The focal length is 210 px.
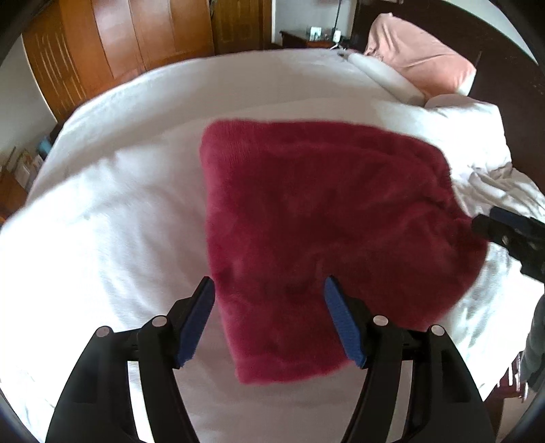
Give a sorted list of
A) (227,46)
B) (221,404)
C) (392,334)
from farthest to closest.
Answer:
(227,46) > (221,404) > (392,334)

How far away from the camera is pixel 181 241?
22.8 centimetres

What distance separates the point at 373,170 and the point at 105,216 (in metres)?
0.340

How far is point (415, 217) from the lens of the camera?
0.548ft

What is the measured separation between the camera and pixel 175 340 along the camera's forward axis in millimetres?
63

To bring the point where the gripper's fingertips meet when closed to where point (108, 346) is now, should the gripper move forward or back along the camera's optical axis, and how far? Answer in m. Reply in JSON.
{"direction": "back", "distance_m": 0.081}

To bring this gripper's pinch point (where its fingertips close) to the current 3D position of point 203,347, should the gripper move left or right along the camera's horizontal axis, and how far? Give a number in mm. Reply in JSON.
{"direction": "left", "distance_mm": 70}

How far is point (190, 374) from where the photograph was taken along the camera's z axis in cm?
17.5

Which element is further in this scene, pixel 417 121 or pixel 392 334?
pixel 417 121

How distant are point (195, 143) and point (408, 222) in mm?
294

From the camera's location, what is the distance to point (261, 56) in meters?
0.879

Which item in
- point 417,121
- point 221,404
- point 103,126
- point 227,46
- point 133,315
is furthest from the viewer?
point 227,46

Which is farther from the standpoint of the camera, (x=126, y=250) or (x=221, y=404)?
(x=126, y=250)

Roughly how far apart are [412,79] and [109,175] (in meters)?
1.216

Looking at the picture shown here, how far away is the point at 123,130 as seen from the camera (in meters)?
0.552

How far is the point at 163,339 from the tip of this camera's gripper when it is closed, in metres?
0.080

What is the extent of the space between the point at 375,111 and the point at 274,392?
0.487m

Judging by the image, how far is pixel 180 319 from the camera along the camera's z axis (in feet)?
0.238

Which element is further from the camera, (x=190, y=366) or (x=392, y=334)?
(x=190, y=366)

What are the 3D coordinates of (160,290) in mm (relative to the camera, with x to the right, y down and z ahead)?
(-125, 74, 209)

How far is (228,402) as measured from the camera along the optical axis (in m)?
0.163

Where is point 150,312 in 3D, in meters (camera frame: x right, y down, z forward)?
(-0.137, 0.099, 0.199)

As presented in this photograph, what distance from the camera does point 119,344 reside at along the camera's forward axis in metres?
0.055

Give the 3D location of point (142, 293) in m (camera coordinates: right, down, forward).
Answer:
(-0.150, 0.079, 0.206)

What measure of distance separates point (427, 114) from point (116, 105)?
1198mm

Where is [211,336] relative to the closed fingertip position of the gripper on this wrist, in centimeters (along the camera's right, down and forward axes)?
(-6.2, 8.1, 6.2)

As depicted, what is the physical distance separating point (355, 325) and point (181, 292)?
0.192m
